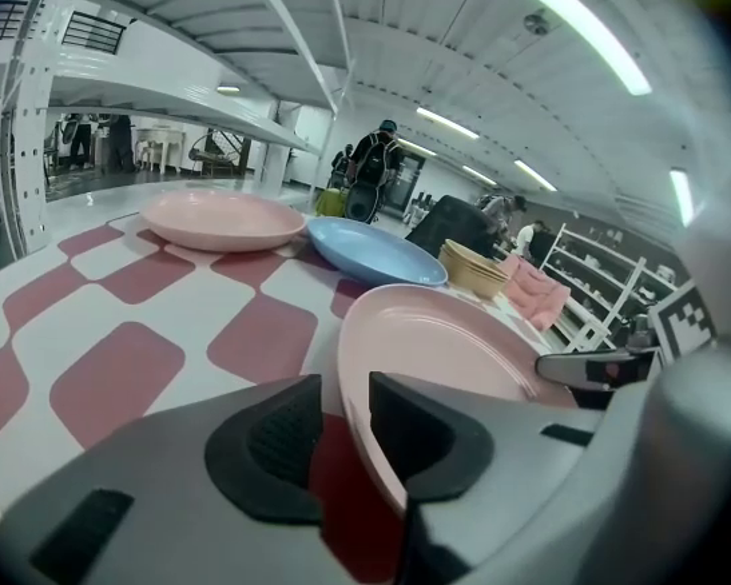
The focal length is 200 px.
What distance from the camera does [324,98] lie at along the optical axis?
3.480 feet

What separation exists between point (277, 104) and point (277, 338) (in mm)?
2230

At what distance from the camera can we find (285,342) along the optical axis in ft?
0.461

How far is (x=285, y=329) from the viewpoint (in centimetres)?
15.1

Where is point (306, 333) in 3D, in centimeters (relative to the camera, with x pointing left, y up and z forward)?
(4.7, -3.3, 15.7)

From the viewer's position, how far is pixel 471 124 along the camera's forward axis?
310.8 centimetres

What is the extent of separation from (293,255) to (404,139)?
19.583ft

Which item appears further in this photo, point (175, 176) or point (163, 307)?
point (175, 176)

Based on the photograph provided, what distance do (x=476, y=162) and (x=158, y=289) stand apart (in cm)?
682.1

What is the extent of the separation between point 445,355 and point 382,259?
0.225 metres

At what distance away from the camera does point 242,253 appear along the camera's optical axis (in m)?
0.215

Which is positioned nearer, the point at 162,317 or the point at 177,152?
the point at 162,317

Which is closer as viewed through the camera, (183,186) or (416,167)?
(183,186)

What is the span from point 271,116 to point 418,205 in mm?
4602

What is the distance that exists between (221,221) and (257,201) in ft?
0.339

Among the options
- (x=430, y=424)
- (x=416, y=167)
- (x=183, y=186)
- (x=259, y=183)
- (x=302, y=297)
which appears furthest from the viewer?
(x=416, y=167)

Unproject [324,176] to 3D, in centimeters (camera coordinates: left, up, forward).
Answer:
(104.7, 304.1, 471.7)

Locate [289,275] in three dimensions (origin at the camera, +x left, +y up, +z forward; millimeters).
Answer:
(86, 19, 216)

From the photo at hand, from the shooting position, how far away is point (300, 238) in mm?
316

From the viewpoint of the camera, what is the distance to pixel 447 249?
0.424 meters

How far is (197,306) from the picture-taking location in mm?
128

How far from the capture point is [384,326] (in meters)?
0.167

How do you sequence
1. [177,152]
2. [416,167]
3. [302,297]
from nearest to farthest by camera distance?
1. [302,297]
2. [177,152]
3. [416,167]
